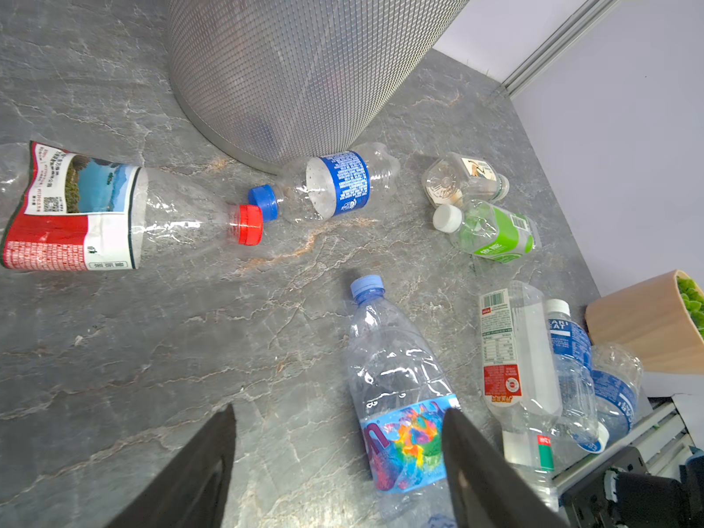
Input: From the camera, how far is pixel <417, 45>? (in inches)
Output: Depth: 8.7 in.
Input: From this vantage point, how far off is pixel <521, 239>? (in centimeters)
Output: It's roughly 41.2 cm from the lens.
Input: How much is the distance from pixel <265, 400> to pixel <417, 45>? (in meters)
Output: 0.276 m
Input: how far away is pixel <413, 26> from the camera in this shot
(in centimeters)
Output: Depth: 19.9 cm.
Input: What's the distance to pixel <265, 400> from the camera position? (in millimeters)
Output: 231 mm or so.
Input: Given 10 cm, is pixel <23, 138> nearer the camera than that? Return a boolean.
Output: False
